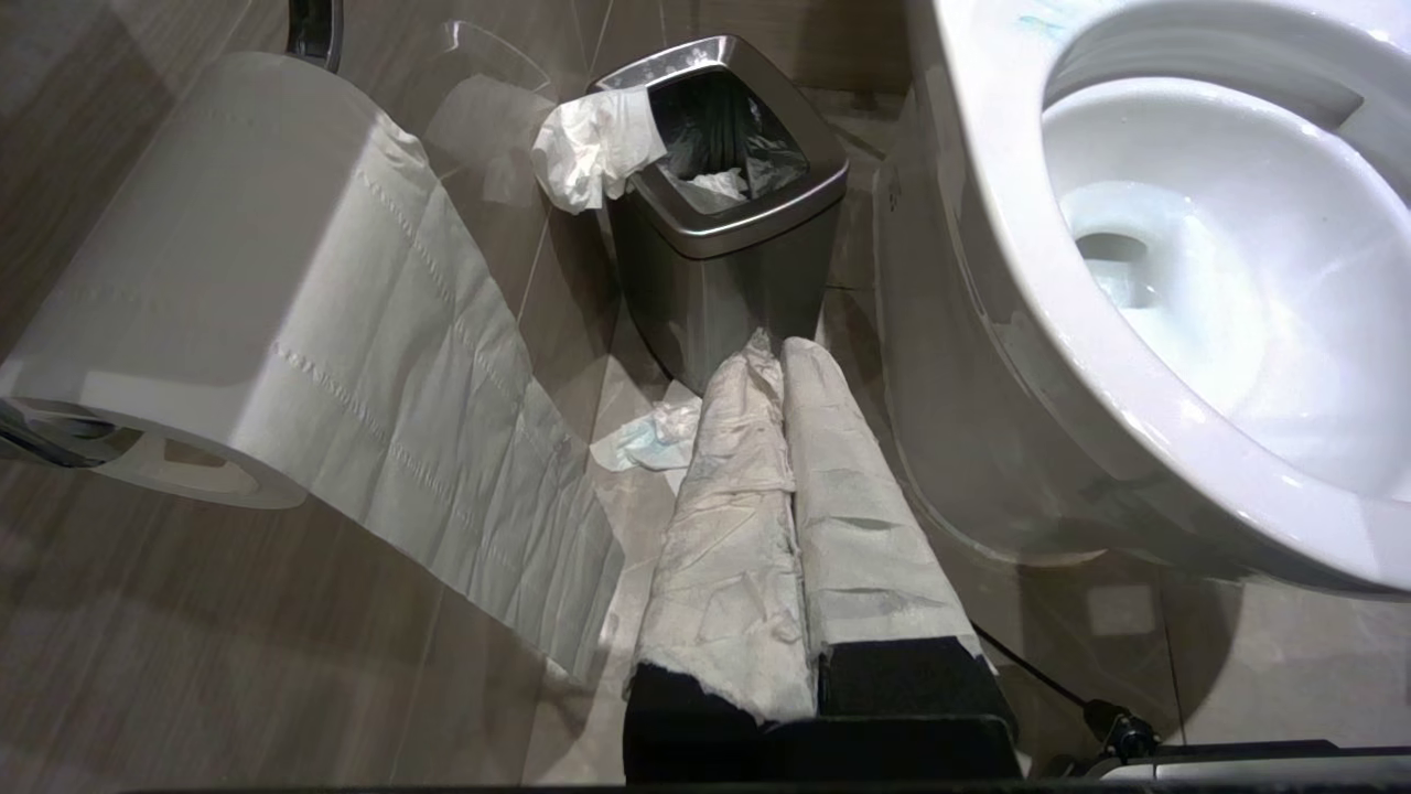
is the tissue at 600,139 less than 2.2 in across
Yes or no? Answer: no
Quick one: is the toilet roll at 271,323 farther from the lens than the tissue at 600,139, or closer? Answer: closer
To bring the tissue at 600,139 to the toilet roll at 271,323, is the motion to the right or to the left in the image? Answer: left
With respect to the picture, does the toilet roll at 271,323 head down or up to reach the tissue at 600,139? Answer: up
